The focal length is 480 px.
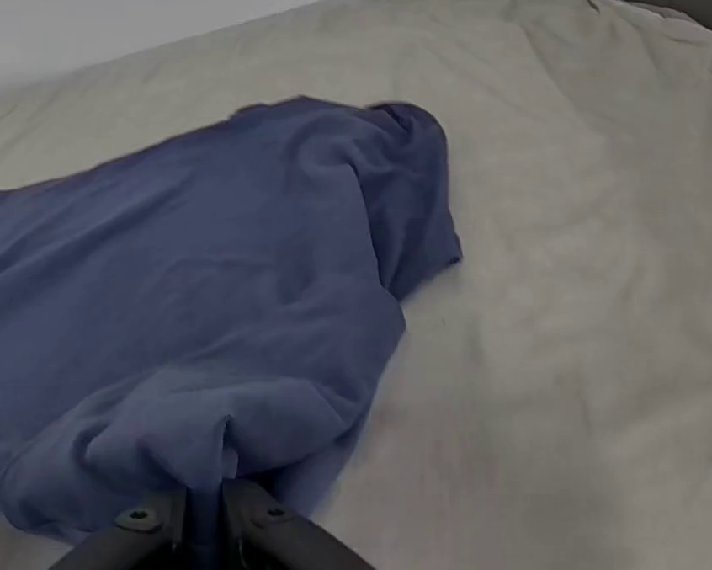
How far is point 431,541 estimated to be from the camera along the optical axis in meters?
0.215

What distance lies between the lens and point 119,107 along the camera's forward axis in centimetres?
64.5

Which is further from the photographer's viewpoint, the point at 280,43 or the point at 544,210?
the point at 280,43

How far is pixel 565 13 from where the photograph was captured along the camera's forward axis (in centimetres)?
68.2

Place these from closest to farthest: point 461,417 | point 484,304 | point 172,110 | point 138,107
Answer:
point 461,417, point 484,304, point 172,110, point 138,107

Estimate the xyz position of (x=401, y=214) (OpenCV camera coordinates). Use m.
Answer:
(0.033, -0.048, 0.334)

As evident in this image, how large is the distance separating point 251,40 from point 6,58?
79.2 centimetres

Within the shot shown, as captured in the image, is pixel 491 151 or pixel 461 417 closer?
pixel 461 417

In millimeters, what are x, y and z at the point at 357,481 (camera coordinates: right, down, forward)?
(5, 101, 239)

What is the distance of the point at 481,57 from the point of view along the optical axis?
22.38 inches

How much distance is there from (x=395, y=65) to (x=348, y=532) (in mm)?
544

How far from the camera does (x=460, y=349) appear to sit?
29.0cm

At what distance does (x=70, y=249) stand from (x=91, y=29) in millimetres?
982

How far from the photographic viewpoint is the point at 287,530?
82 millimetres

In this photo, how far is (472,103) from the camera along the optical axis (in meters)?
0.484

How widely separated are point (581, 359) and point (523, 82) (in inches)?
14.13

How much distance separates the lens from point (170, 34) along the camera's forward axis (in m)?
0.999

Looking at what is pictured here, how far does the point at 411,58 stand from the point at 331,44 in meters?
0.163

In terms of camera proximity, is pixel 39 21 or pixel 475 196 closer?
pixel 475 196

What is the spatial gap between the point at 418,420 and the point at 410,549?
2.80 inches

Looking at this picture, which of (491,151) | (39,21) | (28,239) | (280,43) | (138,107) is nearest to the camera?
(28,239)

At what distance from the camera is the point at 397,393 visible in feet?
0.898

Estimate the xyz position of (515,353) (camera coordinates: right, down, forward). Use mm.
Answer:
(98, 40, 285)
